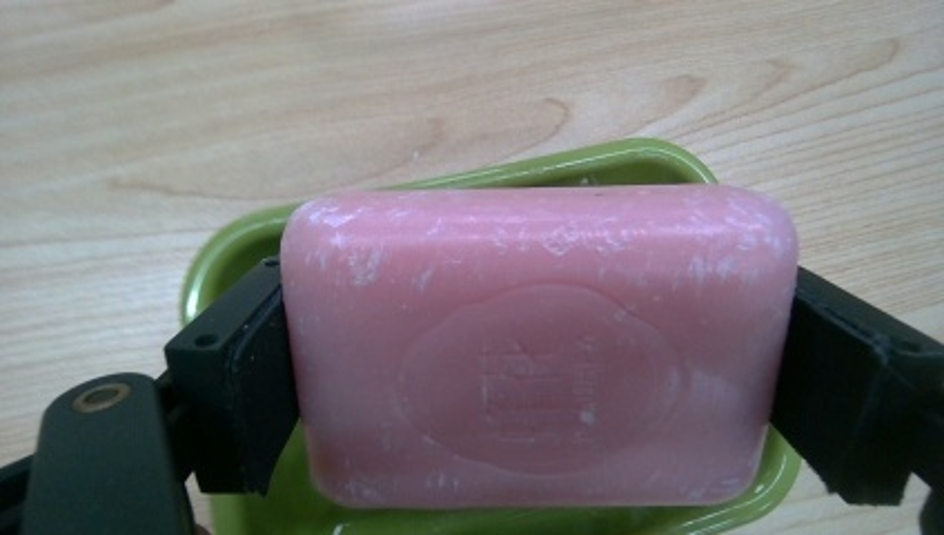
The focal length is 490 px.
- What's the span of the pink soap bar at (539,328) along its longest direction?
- 8 centimetres
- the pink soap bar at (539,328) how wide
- 5 centimetres
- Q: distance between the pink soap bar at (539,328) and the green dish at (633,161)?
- 6 centimetres
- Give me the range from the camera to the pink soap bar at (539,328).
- 7 centimetres
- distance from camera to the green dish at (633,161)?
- 11 centimetres
